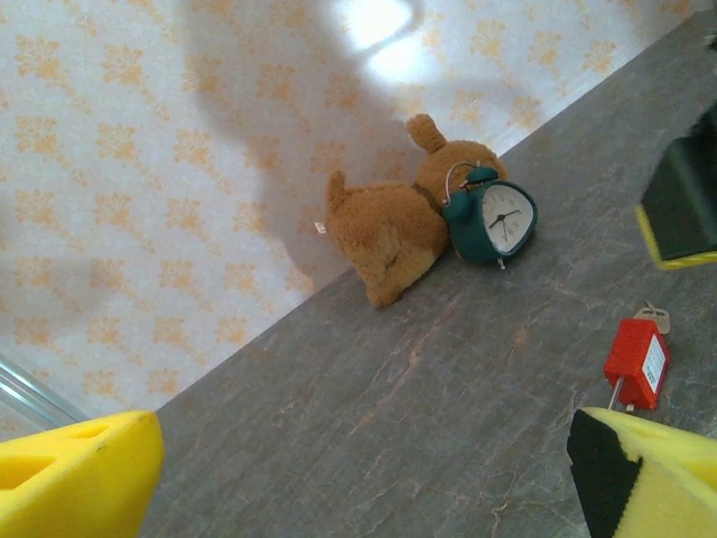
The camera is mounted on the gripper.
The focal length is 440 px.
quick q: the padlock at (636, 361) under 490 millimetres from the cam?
Yes

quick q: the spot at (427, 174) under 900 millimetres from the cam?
Yes

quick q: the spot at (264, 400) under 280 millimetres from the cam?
No

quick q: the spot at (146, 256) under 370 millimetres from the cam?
No

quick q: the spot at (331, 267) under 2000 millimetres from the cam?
Yes

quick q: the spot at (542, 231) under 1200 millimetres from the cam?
Yes

